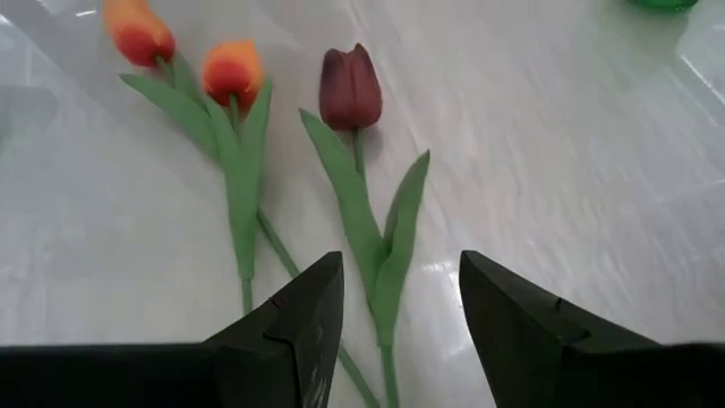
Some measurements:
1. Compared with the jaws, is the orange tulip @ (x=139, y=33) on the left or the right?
left
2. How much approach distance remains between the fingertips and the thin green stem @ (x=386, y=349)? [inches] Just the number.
1.6
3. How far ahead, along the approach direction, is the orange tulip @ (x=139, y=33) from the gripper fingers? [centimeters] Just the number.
15.6
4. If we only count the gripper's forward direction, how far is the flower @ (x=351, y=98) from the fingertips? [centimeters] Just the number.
10.8
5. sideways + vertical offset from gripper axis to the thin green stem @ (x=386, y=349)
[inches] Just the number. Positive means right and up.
(-0.1, -2.7)
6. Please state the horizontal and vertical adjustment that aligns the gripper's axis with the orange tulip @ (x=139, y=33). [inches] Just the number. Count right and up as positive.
(-6.1, 3.0)
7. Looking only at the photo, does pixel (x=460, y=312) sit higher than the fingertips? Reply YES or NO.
NO
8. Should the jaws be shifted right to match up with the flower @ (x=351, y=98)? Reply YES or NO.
NO
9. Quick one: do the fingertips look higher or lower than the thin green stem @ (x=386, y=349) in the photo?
higher
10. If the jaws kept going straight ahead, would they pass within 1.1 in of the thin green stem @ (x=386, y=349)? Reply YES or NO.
NO
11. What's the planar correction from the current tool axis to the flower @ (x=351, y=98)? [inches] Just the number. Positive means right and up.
(-0.8, 1.6)
